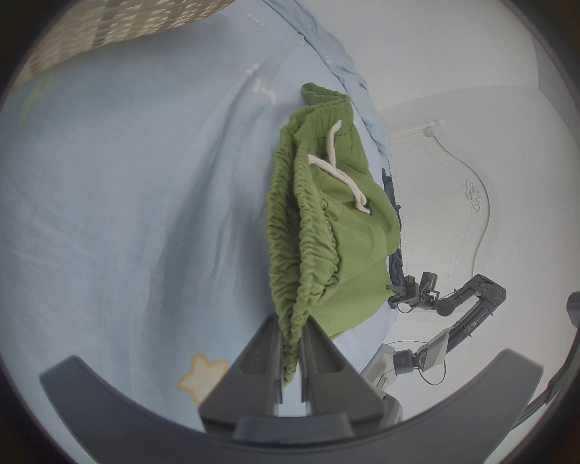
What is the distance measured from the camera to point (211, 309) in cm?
7.9

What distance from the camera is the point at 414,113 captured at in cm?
102.4

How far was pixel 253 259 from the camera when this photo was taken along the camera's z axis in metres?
0.107

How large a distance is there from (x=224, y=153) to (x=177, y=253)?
0.071m

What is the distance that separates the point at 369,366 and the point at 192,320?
486 mm

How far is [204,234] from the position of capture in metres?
0.082

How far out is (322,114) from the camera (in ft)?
0.380

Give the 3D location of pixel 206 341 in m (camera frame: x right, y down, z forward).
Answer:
(-0.048, 0.063, 0.072)

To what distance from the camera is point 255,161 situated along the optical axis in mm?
116

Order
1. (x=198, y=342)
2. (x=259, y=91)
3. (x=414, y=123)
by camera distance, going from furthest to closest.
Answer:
(x=414, y=123)
(x=259, y=91)
(x=198, y=342)

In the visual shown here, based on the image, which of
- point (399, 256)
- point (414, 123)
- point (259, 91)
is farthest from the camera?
point (414, 123)

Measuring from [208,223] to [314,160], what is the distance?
0.097 m

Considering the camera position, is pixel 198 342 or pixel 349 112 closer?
pixel 198 342

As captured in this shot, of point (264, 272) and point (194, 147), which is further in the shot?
point (264, 272)

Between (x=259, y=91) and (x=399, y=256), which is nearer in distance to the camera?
(x=259, y=91)

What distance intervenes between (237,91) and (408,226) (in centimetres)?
112.4

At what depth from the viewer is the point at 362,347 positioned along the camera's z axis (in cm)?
25.9

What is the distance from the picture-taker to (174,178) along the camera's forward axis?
0.231 feet

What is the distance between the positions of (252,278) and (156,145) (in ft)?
0.330

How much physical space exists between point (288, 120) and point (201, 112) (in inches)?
4.02

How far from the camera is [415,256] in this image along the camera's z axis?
797 mm

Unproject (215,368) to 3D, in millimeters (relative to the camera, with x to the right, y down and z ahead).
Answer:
(-46, 83, 71)

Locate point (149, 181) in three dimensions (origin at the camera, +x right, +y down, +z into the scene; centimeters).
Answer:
(-7.1, -2.6, 6.1)
